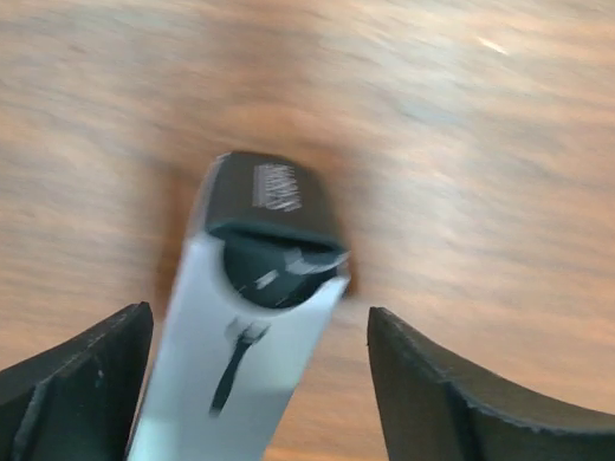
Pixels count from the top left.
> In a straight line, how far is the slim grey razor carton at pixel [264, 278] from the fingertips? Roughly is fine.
Roughly 49 mm
